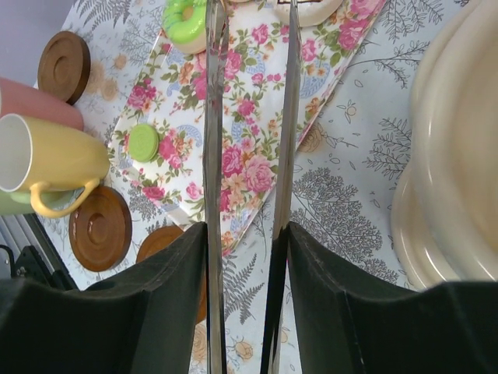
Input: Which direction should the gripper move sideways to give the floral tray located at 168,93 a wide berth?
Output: right
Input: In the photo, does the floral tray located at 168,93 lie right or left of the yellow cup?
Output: right
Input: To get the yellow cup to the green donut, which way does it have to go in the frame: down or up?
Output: up
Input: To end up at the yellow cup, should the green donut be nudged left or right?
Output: left
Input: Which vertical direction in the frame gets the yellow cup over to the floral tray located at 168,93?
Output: up
